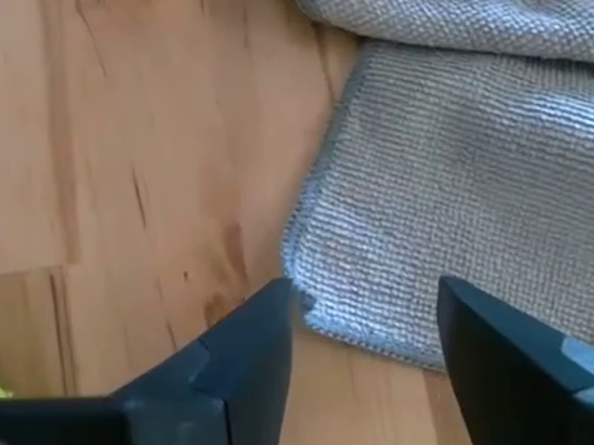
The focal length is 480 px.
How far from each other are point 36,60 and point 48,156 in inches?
1.23

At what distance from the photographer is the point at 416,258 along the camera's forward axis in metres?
0.137

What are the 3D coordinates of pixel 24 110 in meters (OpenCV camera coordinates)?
(-0.080, -0.033, 0.145)

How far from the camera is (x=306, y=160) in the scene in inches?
5.79

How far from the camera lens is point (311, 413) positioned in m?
0.132

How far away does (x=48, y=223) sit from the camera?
139 millimetres

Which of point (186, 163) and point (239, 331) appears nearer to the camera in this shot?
point (239, 331)

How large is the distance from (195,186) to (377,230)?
2.16 inches

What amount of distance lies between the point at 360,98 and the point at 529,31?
0.167 ft

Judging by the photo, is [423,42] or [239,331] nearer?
[239,331]

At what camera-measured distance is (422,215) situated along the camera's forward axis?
0.138 meters

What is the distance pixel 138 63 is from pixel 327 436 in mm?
123

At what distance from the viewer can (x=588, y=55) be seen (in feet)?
0.430

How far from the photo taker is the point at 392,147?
141mm

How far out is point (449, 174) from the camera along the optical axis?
138 mm

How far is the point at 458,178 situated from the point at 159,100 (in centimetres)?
9.2

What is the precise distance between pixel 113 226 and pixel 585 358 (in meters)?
0.120

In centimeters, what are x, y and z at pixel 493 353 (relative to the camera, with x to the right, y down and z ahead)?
(3.2, 2.1, 7.7)

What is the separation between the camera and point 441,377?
136 millimetres

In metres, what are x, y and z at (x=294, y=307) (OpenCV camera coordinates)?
(0.000, 0.023, 0.133)
